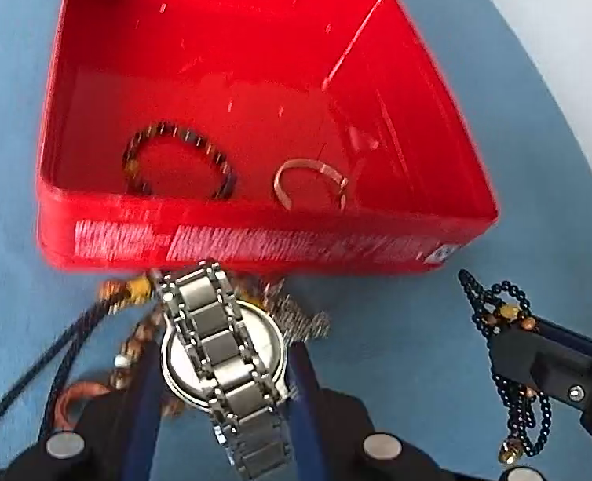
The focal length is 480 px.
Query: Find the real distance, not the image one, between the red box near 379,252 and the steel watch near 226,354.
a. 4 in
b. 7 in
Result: b
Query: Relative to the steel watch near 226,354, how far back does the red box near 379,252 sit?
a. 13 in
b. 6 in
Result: b
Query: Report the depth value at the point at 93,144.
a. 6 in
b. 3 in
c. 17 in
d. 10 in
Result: d
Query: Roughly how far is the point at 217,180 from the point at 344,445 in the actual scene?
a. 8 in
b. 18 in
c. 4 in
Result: a
